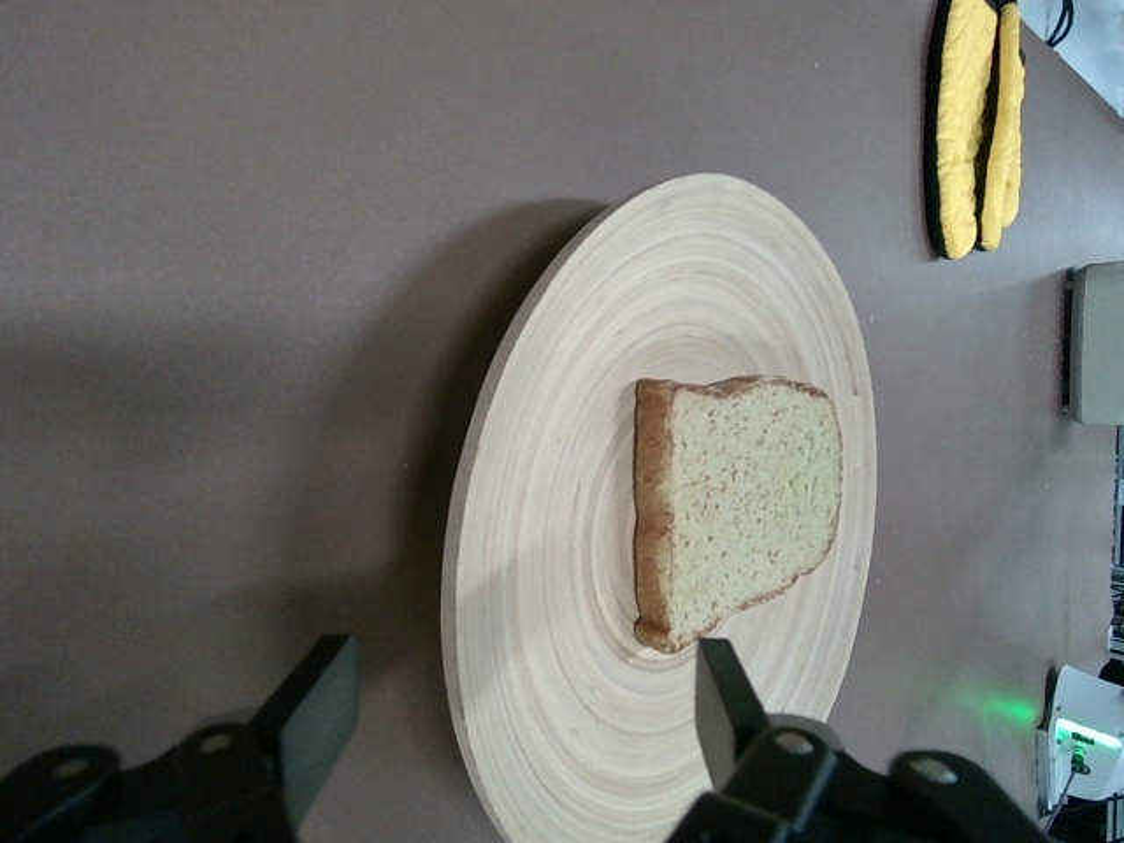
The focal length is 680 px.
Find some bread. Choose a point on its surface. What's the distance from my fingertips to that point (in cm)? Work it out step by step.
Where the fingertips would meet: pixel (524, 686), depth ≈ 16.4 cm
Bread: pixel (740, 457), depth ≈ 31.7 cm
Ahead = object depth - fingertip depth = 31.7 - 16.4 = 15.3 cm
Right of the fingertips ≈ 9.1 cm
Down from the fingertips ≈ -4.9 cm
Total distance = √(ahead² + right² + down²) = √(15.3² + 9.1² + (-4.9)²) = 18.5 cm
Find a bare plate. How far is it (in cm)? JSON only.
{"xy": [696, 281], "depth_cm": 29.9}
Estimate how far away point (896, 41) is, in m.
0.521
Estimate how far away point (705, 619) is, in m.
0.308
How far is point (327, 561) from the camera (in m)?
0.214
